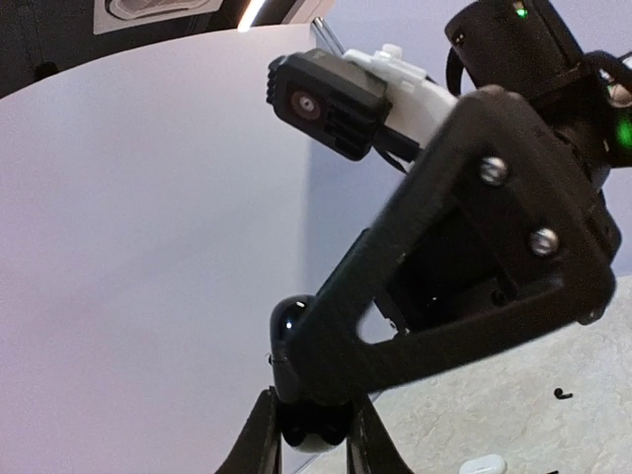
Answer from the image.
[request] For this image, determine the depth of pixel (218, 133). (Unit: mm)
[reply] Pixel (218, 133) appears at a camera distance of 662 millimeters.
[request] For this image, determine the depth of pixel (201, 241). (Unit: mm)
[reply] Pixel (201, 241) appears at a camera distance of 602 millimeters.
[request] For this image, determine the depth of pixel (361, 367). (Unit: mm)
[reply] Pixel (361, 367) appears at a camera distance of 65 millimeters.
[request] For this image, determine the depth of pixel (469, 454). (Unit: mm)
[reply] Pixel (469, 454) appears at a camera distance of 400 millimeters.
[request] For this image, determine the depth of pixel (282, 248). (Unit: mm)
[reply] Pixel (282, 248) appears at a camera distance of 682 millimeters.
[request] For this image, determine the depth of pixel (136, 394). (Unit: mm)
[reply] Pixel (136, 394) appears at a camera distance of 477 millimeters.
